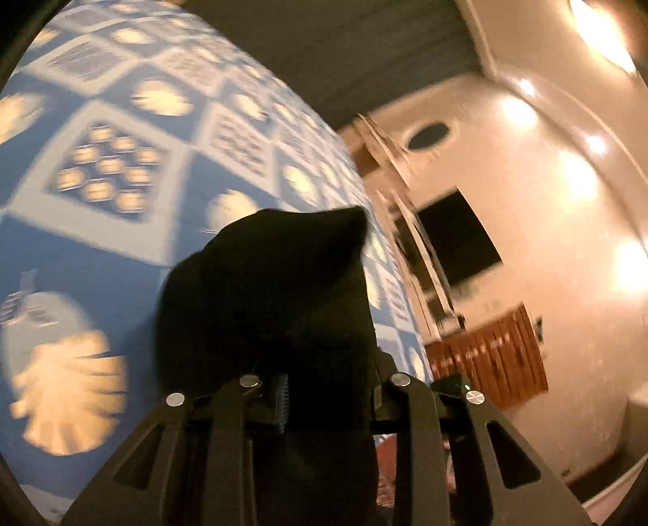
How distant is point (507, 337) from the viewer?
4.317 ft

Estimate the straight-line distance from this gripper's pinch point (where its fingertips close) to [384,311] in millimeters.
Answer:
646

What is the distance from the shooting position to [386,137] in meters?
2.754

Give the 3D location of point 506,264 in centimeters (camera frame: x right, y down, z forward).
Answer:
(162.3, -7.1, 178.0)

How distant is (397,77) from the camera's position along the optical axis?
2.358 meters

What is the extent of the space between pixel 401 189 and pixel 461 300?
51.91 inches

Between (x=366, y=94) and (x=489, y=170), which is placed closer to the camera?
(x=489, y=170)

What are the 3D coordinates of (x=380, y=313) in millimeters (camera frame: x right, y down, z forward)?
(163, 120, 699)

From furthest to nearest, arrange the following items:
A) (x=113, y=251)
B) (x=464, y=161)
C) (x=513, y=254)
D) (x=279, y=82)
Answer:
(x=464, y=161), (x=513, y=254), (x=279, y=82), (x=113, y=251)

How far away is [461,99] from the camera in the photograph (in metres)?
2.371

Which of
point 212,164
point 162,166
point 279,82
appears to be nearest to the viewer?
point 162,166

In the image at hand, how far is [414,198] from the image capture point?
249.6 cm

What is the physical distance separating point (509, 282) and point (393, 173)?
1.582m

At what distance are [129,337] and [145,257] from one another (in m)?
0.091

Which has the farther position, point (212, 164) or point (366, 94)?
point (366, 94)

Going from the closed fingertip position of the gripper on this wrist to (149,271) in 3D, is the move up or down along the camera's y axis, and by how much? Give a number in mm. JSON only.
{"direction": "up", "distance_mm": 35}

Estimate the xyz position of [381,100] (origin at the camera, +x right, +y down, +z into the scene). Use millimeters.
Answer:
(763, -2303, 2669)

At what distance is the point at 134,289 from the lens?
0.641 feet

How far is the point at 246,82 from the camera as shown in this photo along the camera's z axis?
706mm

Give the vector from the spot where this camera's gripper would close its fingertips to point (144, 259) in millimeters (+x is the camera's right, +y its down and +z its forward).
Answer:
(-194, -48, 87)

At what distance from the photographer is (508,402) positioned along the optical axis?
1164 millimetres

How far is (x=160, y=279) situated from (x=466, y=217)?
2238 millimetres

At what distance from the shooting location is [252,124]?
0.576 metres

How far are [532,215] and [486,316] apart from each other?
1.088 metres

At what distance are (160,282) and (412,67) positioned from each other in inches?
140.54

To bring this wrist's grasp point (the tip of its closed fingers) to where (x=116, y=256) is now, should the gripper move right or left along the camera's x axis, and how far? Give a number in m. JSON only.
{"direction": "left", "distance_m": 0.213}

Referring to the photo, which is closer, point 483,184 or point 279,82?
point 279,82
